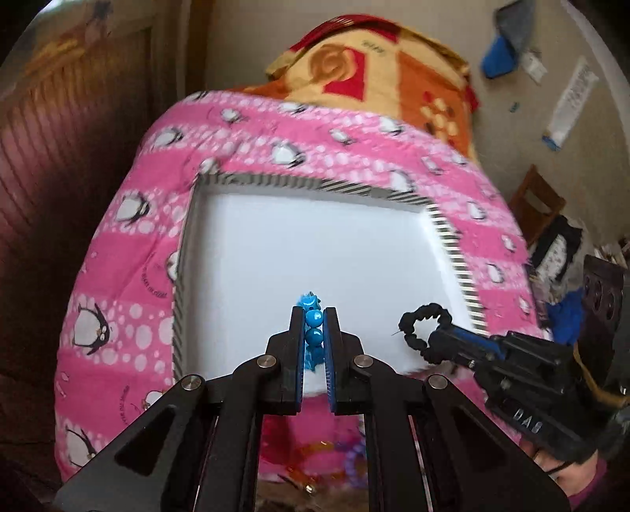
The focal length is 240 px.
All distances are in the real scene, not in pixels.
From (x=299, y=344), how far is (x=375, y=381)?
0.03m

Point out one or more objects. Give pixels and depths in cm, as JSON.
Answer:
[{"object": "tray", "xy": [205, 252], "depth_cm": 23.0}]

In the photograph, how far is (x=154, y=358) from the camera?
167 mm

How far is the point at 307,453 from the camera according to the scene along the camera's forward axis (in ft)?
0.53

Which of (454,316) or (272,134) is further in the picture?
(272,134)

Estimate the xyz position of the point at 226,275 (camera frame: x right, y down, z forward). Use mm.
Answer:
(-82, 17, 225)

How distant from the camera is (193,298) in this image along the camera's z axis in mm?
202

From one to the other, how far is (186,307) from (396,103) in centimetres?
53.7

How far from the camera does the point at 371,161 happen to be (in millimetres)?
369

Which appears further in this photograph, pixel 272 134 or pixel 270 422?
pixel 272 134

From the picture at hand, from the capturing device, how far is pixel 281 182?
0.27 m

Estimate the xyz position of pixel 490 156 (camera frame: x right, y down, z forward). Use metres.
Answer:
(0.730, -0.416, 0.726)

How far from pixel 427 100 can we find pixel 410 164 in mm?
240

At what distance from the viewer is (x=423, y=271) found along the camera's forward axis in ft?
0.98

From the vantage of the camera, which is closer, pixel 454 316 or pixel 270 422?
pixel 270 422

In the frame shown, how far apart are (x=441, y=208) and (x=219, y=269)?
0.38 meters

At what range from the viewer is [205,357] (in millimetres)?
182

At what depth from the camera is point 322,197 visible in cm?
30.4
